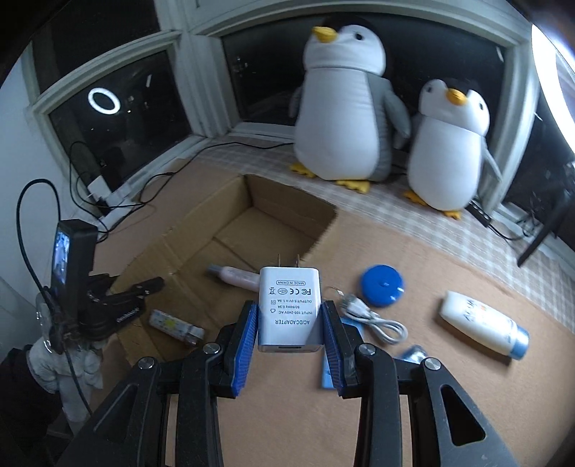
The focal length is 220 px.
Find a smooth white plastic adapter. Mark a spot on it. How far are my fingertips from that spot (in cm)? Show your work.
Where the fingertips would meet: at (290, 310), depth ≈ 12.9 cm
Smooth white plastic adapter: at (289, 308), depth ≈ 11.4 cm
Forward = object depth - fingertip depth = 11.4 - 12.9 = -1.5 cm
Right of the fingertips ≈ 0.0 cm
Down from the fingertips ≈ -0.6 cm
Straight-line distance = √(forward² + right² + down²) = √((-1.5)² + 0.0² + (-0.6)²) = 1.6 cm
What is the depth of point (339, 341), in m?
0.083
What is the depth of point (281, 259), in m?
0.273
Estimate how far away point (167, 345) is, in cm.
21.8
